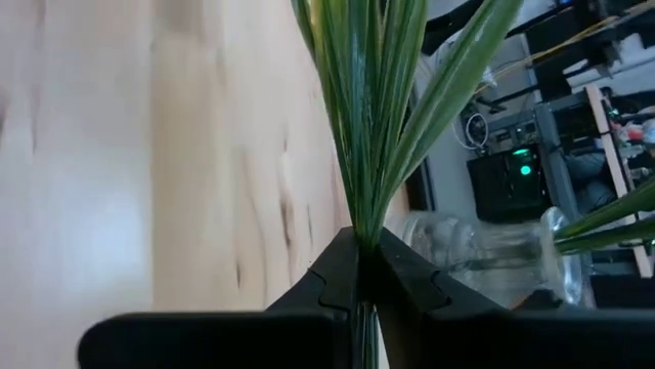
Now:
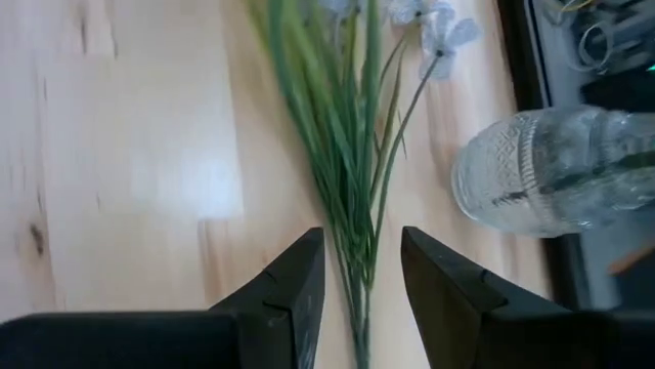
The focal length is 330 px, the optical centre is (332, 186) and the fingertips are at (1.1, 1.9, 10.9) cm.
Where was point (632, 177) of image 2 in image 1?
[476, 274]
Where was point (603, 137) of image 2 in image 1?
[458, 241]
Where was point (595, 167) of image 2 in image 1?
[452, 264]
